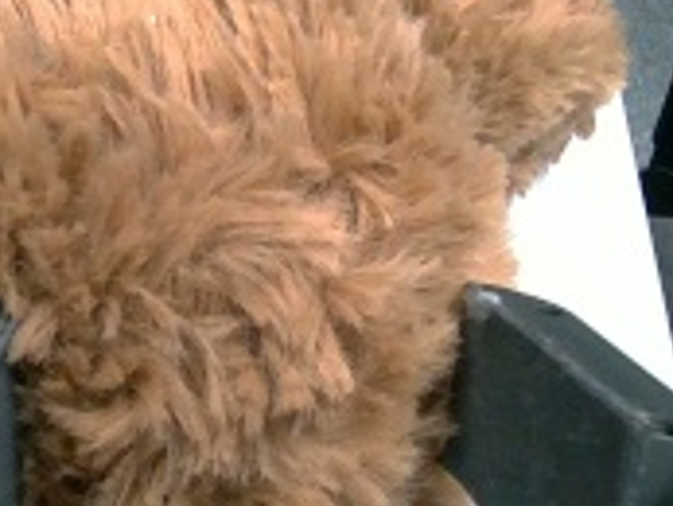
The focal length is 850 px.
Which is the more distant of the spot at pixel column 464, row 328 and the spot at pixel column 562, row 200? spot at pixel column 562, row 200
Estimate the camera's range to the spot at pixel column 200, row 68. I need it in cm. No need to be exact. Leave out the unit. 9
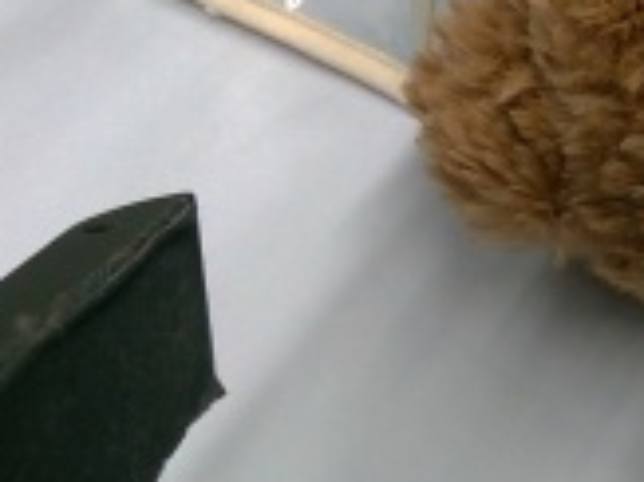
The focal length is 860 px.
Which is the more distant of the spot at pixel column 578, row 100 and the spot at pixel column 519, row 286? spot at pixel column 519, row 286
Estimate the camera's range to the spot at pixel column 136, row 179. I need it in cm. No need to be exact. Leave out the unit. 26
